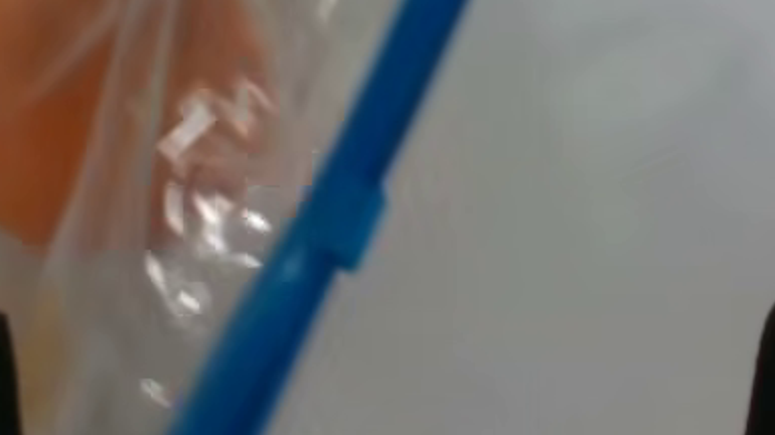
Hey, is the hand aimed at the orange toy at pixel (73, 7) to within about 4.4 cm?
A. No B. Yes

A.

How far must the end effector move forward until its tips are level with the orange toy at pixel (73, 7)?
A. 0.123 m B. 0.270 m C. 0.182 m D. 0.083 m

C.

